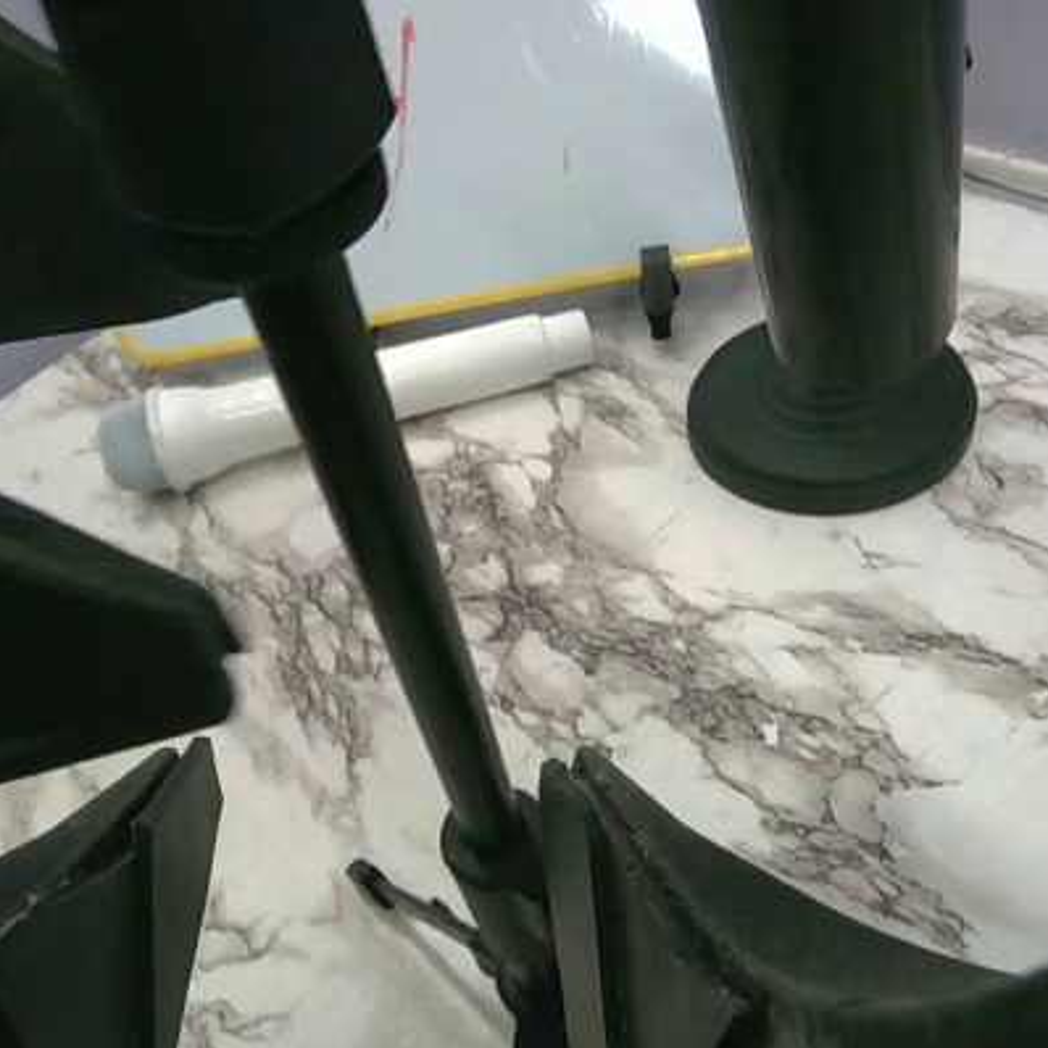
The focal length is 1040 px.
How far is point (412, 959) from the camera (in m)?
0.331
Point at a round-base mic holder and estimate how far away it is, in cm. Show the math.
Position in the image: (788, 446)
Edges: (687, 408), (969, 440)
Size in the image = √((969 − 687)² + (440 − 408)²) = 284 px
True size ≈ 10.9 cm
Distance from the camera = focal length × true size ÷ size in the image = 1040 × 10.9 ÷ 284 = 39.9 cm
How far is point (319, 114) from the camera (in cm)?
7.8
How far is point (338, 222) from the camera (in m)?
0.084
